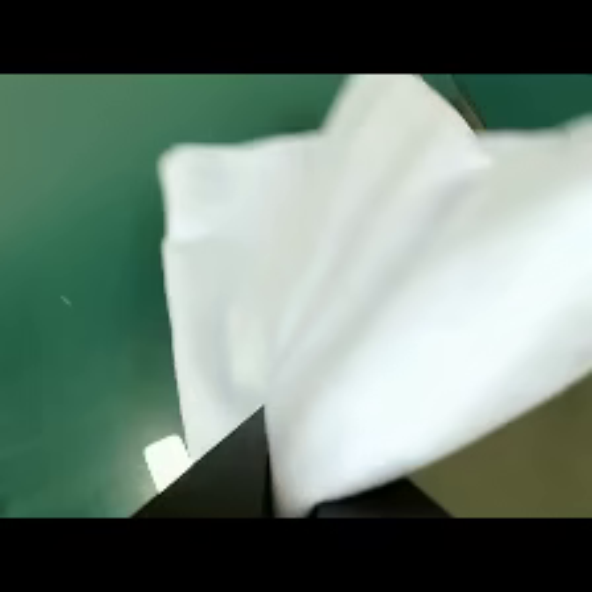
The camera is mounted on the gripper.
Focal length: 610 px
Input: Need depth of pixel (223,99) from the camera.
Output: About 49.0 centimeters
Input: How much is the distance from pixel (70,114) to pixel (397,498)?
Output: About 47.5 centimeters
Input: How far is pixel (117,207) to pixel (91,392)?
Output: About 14.8 centimeters
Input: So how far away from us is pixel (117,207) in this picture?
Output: About 48.3 centimeters
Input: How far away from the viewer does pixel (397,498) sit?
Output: About 11.1 centimeters
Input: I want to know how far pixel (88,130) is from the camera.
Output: About 49.5 centimeters
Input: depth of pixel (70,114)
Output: About 49.9 centimeters
